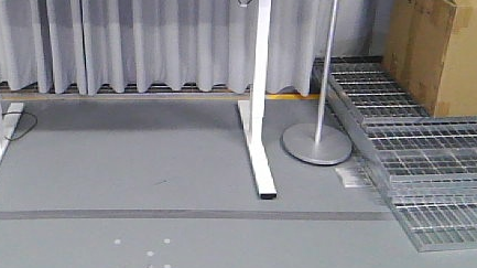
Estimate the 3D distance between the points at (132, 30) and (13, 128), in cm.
69.4
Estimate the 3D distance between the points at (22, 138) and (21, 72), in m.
0.409
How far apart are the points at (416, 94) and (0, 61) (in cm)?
187.9
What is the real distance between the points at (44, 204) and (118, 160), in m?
0.333
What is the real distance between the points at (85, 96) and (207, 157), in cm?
69.5
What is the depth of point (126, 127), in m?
2.334
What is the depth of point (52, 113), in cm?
248.0
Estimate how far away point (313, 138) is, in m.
2.182
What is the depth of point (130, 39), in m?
2.549
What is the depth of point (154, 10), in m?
2.462
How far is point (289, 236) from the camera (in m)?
1.829
